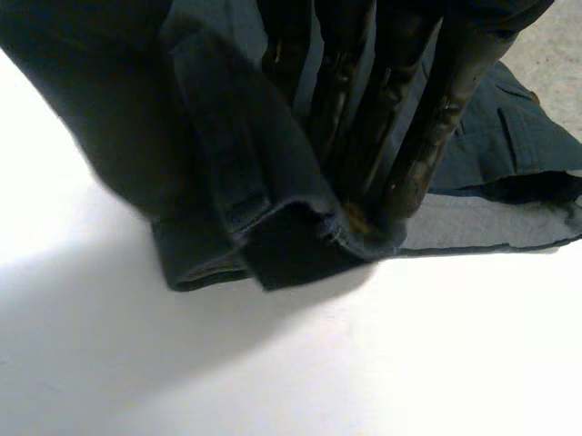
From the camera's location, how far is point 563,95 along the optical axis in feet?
1.821

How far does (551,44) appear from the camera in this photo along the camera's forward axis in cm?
55.2

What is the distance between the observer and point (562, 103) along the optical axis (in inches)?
21.96

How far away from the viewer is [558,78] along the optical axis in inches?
21.82

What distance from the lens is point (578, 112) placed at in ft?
1.789

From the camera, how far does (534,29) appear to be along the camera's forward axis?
1.849ft
